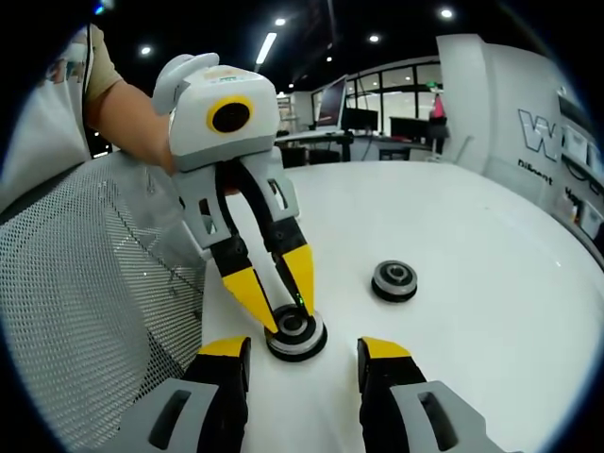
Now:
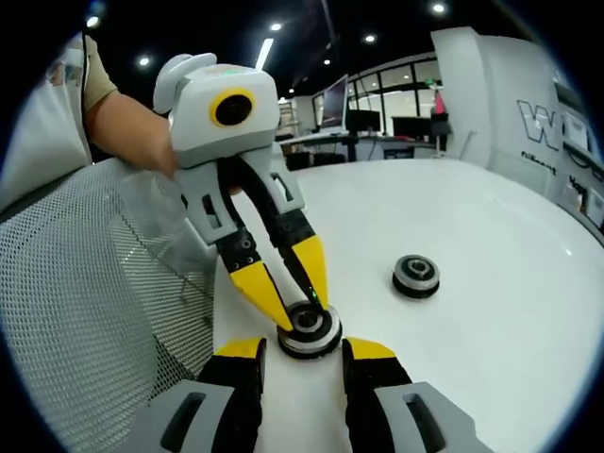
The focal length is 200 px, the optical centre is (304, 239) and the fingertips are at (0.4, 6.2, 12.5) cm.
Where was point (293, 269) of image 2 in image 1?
[284, 274]
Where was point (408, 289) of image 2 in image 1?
[385, 293]
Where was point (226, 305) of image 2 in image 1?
[215, 303]
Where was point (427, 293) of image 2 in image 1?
[404, 298]
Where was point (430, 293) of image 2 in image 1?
[407, 298]
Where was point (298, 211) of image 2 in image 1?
[292, 220]
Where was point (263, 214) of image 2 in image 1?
[258, 216]
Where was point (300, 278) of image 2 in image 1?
[289, 284]
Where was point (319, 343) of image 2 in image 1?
[303, 346]
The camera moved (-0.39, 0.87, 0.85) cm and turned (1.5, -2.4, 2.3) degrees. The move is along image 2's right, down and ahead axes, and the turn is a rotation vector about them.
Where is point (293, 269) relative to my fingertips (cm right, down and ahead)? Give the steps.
In image 1: (284, 274)
Lens distortion: small
With the camera's turn undone = (284, 274) rotated by (-1.5, 2.4, -2.3) degrees = (294, 280)
Parallax in y = 280 − 269 = 11 px
Pixels from centre = 280 − 239 = 41 px
Depth = (focal length × move down − pixels from centre × move ahead) / parallax = (200 × 0.87 − 41 × 0.85) / 11 = (174 − 34.85) / 11 = 139.15 / 11 = 12.7 cm
Right of the camera = (x − centre x) × depth / focal length = (293 − 304) × 12.7 / 200 = -0.7 cm
Down from the camera = (y − centre y) × depth / focal length = (269 − 239) × 12.7 / 200 = 1.9 cm
From the fingertips = (right, down, depth) − fingertips = (-0.7, 1.9, 12.7) − (0.4, 6.2, 12.5) = (-1.1, -4.3, 0.2) cm
Is that point where the fingertips would close? no
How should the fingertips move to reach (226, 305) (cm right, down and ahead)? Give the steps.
In image 1: (215, 303)
Lens distortion: too large to triangulate
Depth by eye ≈ 16.2 cm
Right of the camera ≈ -7.0 cm
Down from the camera ≈ 5.8 cm
From the fingertips = (right, down, depth) − fingertips = (-7.0, 5.8, 16.2) − (0.4, 6.2, 12.5) = (-7.4, -0.4, 3.7) cm
Is that point where the fingertips would close? no
